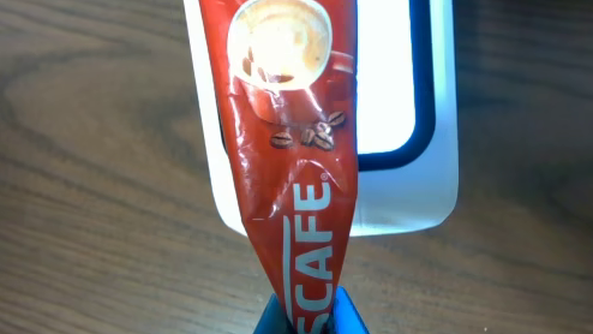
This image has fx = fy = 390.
Input: which is deeper the point at (258,266) or the point at (65,103)
Output: The point at (65,103)
Input: What distance is the point at (424,141) from the camera at, in centimetres?
Output: 12.5 centimeters
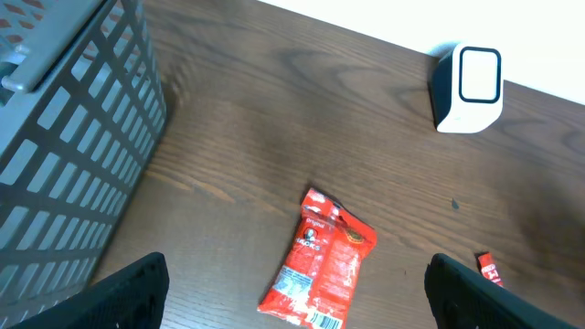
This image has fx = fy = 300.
Input: which is deeper the point at (132,145) or the point at (217,160)
Output: The point at (217,160)
Input: What distance is the point at (242,304) from the camera at, in centimetres?
Output: 37.6 centimeters
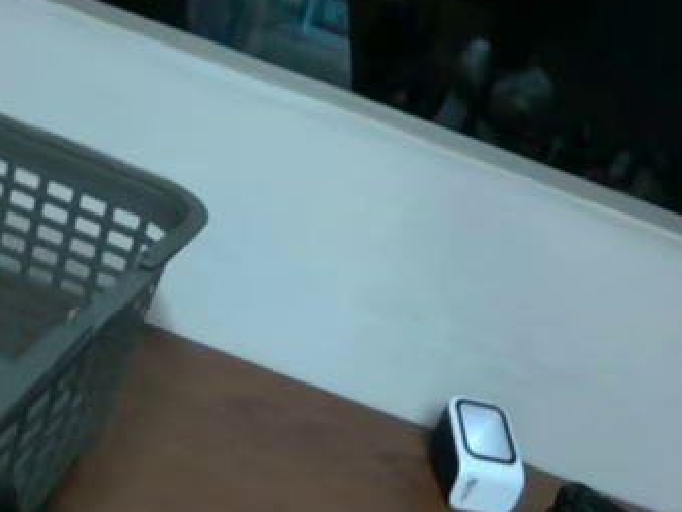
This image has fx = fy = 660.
Input: which is deeper the point at (5,413) or the point at (432,61)
Output: The point at (432,61)
Input: What distance is the point at (211,450) from the camera at, in centimetres?
Output: 71.9 centimeters
